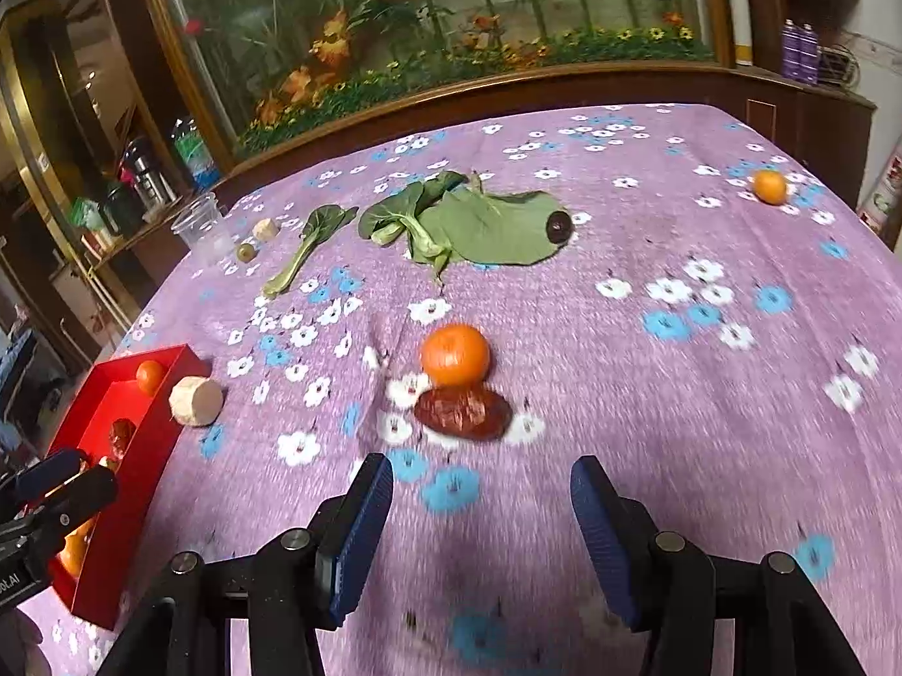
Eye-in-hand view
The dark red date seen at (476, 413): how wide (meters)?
0.023 meters.
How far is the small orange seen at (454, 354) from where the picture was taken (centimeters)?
19.0 centimeters.
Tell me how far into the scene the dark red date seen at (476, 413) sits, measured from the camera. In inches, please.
6.7 inches.
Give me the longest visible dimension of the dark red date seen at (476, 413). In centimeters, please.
4.4 centimeters.
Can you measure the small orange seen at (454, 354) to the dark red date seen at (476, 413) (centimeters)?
3.4 centimeters.
